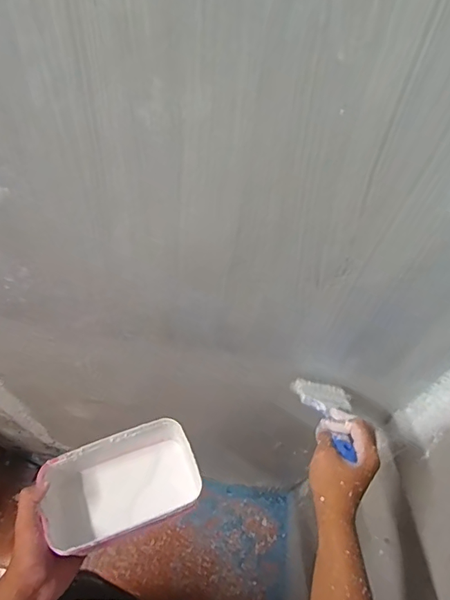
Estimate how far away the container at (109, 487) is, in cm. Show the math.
Edges: (41, 518), (193, 453)
Real size ~ 20.8 cm
Size in pixels = sqrt((193 - 41)**2 + (518 - 453)**2) = 165 px
Focal length ~ 450 px
Depth = focal length * real size / size in pixels = 450 * 20.8 / 165 = 56.7 cm
